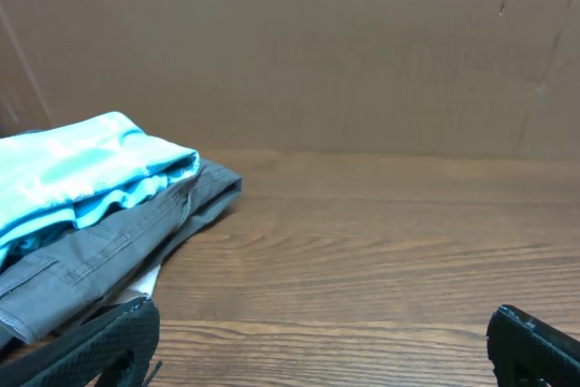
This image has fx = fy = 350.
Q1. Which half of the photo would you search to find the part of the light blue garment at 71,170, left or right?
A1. left

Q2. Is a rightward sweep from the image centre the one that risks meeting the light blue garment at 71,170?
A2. no

